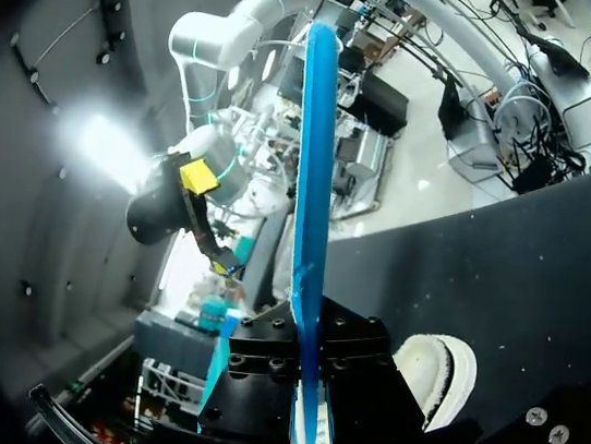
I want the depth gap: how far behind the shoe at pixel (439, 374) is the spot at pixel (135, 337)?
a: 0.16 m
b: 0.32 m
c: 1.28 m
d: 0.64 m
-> c
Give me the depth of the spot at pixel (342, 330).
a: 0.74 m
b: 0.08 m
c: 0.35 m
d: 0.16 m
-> b
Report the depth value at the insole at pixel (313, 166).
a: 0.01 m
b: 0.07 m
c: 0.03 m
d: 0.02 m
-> b
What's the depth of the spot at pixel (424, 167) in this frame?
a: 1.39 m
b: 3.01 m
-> a
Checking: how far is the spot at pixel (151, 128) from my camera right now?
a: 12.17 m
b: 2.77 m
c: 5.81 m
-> b
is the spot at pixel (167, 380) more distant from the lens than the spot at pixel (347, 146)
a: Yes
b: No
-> a
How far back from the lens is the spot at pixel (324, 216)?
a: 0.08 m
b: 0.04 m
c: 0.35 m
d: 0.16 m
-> a
